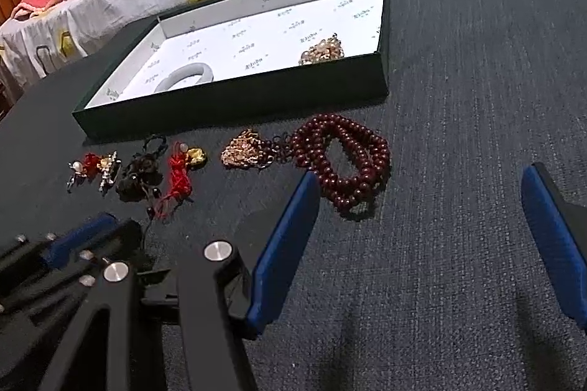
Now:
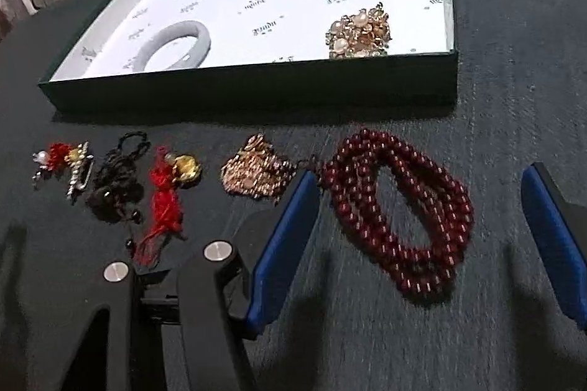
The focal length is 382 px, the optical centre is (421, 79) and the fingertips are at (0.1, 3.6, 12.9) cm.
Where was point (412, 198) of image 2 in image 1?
[351, 155]
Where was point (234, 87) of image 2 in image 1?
[229, 96]
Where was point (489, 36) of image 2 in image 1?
[420, 50]
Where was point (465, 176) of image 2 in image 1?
[388, 137]
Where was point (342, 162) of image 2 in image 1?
[303, 134]
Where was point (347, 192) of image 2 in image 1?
[306, 153]
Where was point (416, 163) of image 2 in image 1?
[353, 130]
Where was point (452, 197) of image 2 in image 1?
[377, 150]
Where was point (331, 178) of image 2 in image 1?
[295, 145]
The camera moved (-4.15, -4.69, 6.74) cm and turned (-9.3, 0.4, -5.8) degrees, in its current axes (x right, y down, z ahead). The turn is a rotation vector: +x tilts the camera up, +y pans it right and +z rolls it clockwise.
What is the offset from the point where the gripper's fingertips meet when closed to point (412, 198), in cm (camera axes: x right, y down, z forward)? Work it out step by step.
In image 1: (351, 155)
Lens distortion: small
With the camera's turn undone = (351, 155) rotated by (9.3, -0.4, 5.8) degrees = (345, 85)
Shift in y = 85 - 198 = -113 px
Pixels from centre = 85 - 79 = 6 px
Depth = (focal length * move down - pixels from centre * move ahead) / shift = (382 * (-4.69) - 6 * 6.74) / (-113) = (-1791.58 - 40.44) / (-113) = -1832.02 / (-113) = 16.2 cm
Right of the camera ~ -0.4 cm
Down from the camera ~ 5.3 cm
Offset = (right, down, depth) - fingertips = (-0.4, 5.3, 16.2) - (0.1, 3.6, 12.9) = (-0.5, 1.7, 3.3) cm
If I closed now, would that point be between the fingertips? no
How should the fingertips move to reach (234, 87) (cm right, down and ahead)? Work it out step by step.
In image 1: (229, 96)
Lens distortion: significant, but it mostly cancels in the depth
With the camera's turn undone = (229, 96) rotated by (9.3, -0.4, 5.8) degrees = (226, 14)
Shift in y = 14 - 87 = -73 px
Pixels from centre = 14 - 79 = -65 px
Depth = (focal length * move down - pixels from centre * move ahead) / shift = (382 * (-4.69) - (-65) * 6.74) / (-73) = (-1791.58 - (-438.1)) / (-73) = -1353.48 / (-73) = 18.5 cm
Right of the camera ~ -9.9 cm
Down from the camera ~ 0.4 cm
Offset = (right, down, depth) - fingertips = (-9.9, 0.4, 18.5) - (0.1, 3.6, 12.9) = (-10.0, -3.2, 5.6) cm
If I closed now, would that point be between the fingertips? no
